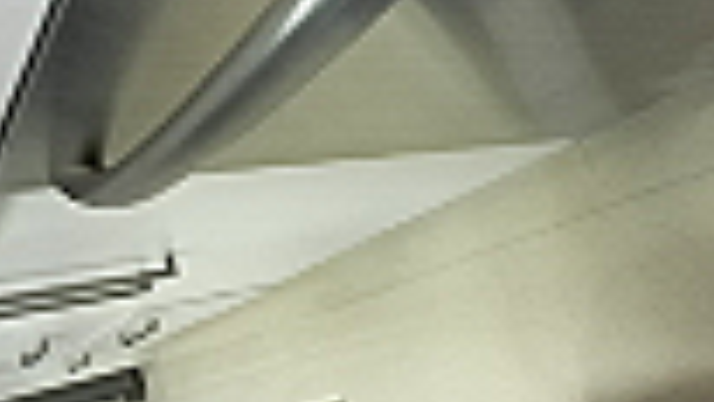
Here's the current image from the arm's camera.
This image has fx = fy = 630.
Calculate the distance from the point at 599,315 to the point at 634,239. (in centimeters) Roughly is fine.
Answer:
About 14 centimeters
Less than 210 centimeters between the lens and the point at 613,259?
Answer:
Yes
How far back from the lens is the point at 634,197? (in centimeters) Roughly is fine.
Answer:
About 89 centimeters
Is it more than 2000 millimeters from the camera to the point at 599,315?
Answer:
No
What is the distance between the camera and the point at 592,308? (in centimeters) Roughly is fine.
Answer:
About 97 centimeters
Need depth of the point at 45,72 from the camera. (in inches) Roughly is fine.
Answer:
About 11 inches
